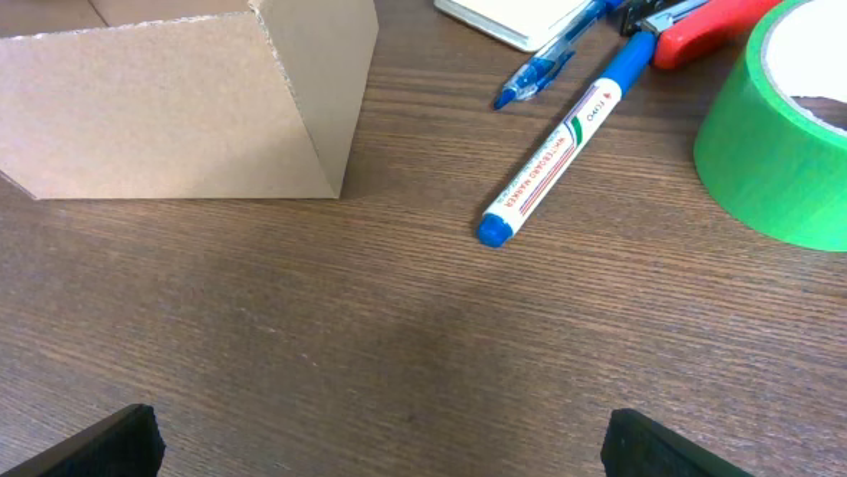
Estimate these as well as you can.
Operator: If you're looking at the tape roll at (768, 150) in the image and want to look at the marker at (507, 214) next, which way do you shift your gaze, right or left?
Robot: left
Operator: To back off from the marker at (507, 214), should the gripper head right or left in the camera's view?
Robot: left
